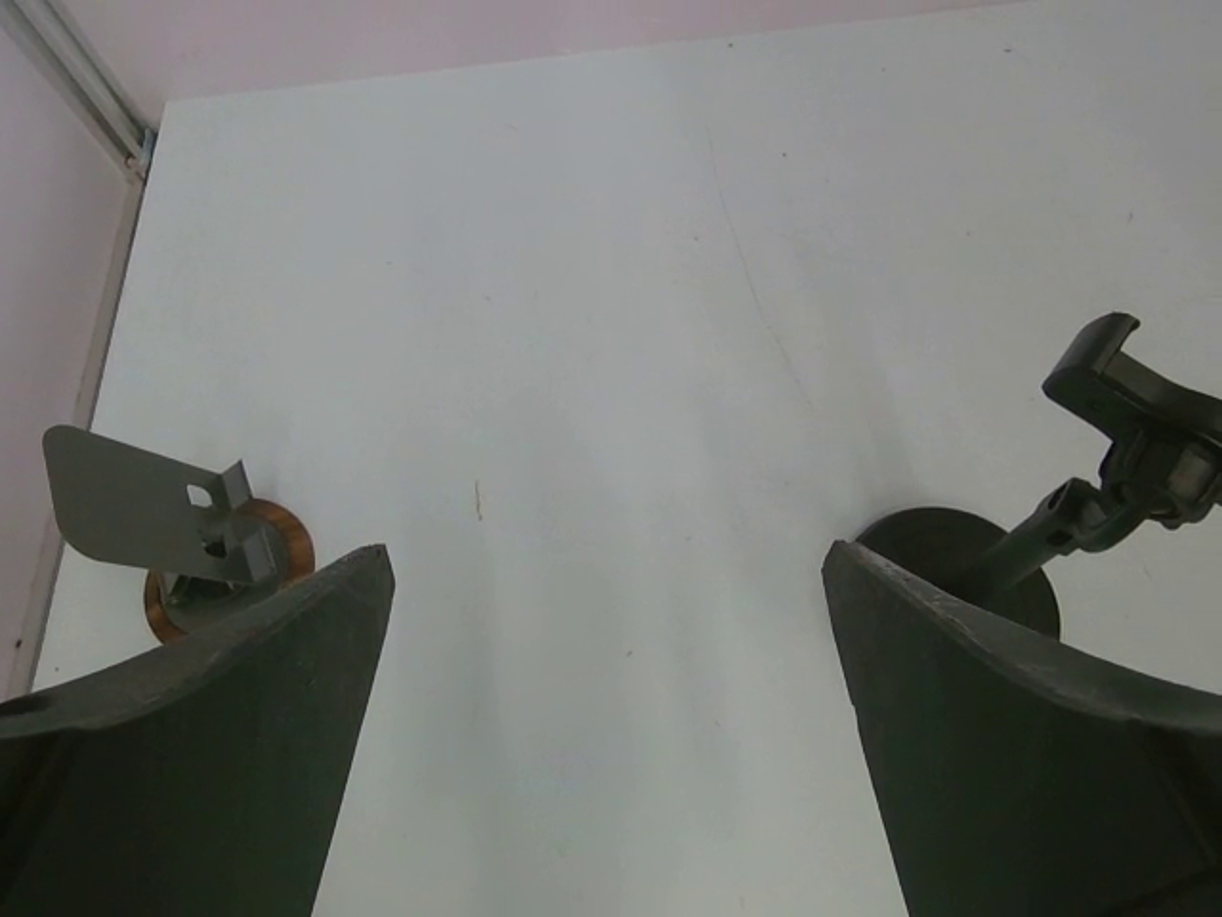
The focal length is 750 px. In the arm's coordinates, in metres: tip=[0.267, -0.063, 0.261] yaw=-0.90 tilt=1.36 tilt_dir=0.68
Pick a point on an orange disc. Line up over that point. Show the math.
Orange disc: pixel (291, 533)
Going straight down, the gripper lands at: (640, 731)
Error right in the image: about -0.194 m
Error up in the image: about 0.107 m
Image right, in the arm's axes = (cos(yaw), sin(yaw)) = (cos(-0.90), sin(-0.90)) = (0.622, -0.783)
Image up, in the arm's axes = (-sin(yaw), cos(yaw)) = (0.783, 0.622)
Move = error right * image right + error up * image up = -0.194 * (0.622, -0.783) + 0.107 * (0.783, 0.622) = (-0.037, 0.218) m
Goal = tip + move = (0.267, -0.063) + (-0.037, 0.218) = (0.230, 0.155) m
Length of the move = sqrt((-0.037)^2 + 0.218^2) = 0.221 m
Lined up before moving (within 0.02 m)? 0.221 >= 0.02, so no
